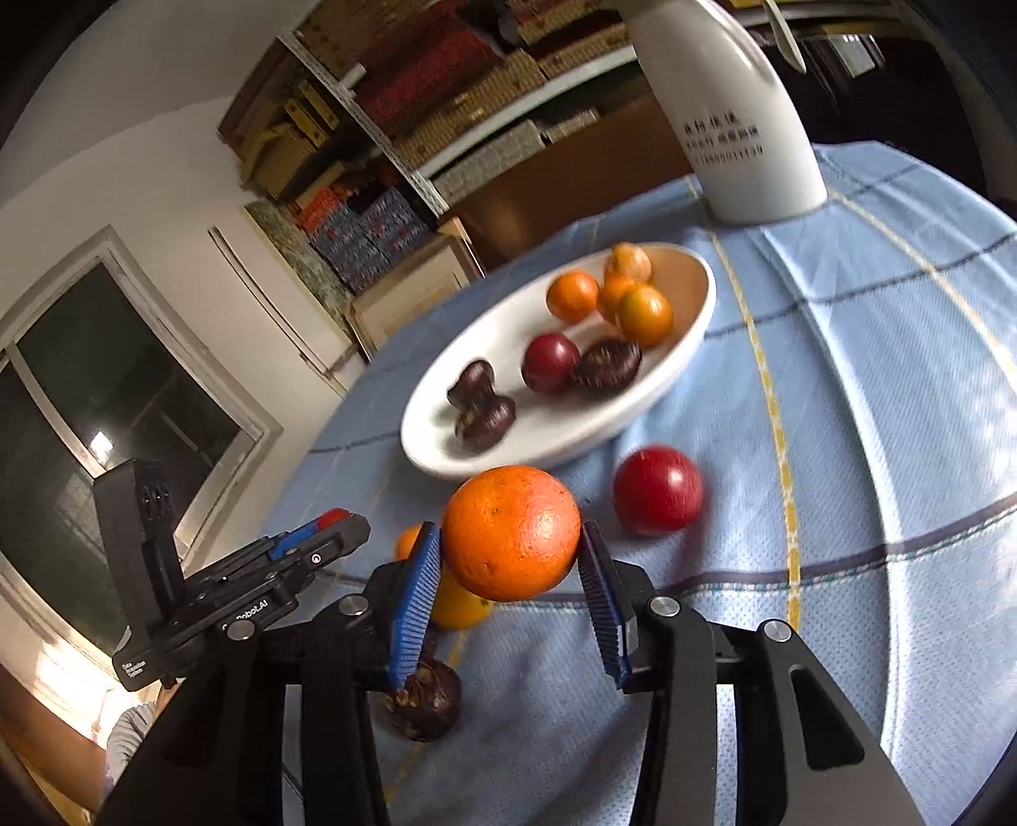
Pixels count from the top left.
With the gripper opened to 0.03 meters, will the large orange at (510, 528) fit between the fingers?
No.

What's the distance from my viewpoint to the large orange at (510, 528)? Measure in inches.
4.3

